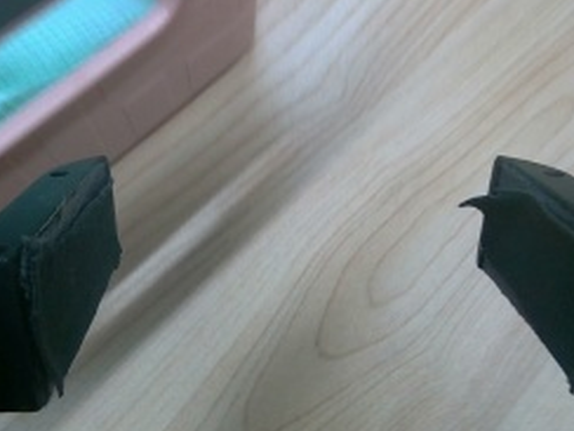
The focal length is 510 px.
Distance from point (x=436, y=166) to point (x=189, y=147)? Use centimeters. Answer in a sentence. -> In the real scene, point (x=189, y=147) and point (x=436, y=166) are separated by 8.5cm, point to point.
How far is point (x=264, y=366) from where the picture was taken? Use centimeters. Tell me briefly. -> The camera sees point (x=264, y=366) at a depth of 15.3cm.
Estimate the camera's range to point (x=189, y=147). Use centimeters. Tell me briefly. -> The camera's distance to point (x=189, y=147) comes out to 17.6cm.
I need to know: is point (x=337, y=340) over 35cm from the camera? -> no
